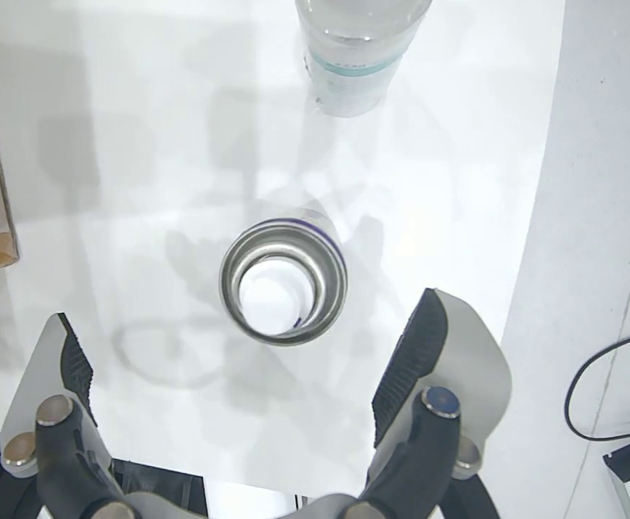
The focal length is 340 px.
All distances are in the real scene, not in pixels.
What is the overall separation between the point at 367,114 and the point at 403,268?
86 mm

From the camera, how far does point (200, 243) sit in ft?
0.679

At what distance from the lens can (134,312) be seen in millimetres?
220

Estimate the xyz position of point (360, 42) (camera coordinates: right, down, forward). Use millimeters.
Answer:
(12, -59, 98)

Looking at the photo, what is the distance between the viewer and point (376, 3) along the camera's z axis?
0.083 m

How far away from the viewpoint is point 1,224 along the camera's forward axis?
7.97 inches

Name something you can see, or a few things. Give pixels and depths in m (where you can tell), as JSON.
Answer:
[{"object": "metal can", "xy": [282, 291], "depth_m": 0.093}, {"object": "cable", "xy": [621, 438]}]

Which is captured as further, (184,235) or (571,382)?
(571,382)

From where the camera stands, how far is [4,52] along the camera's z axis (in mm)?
184

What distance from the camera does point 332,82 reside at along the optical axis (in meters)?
0.135

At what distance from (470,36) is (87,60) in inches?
8.19

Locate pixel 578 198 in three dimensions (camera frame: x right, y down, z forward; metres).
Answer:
(0.475, -0.108, 0.691)

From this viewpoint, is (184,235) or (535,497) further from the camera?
(535,497)

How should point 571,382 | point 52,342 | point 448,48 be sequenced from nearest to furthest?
point 52,342
point 448,48
point 571,382

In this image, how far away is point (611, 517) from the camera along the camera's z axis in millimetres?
804

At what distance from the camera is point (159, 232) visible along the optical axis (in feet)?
0.677

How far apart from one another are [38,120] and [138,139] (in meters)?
0.072

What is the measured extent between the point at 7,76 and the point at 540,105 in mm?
306
